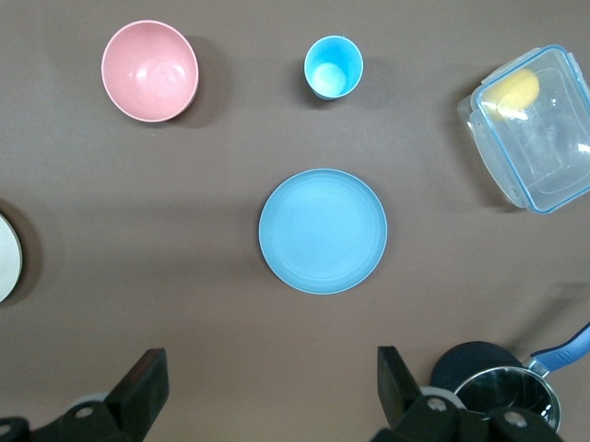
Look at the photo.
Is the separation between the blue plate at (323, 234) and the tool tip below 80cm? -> Yes
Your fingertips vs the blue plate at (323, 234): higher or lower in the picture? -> Lower
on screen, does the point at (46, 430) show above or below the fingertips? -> Below
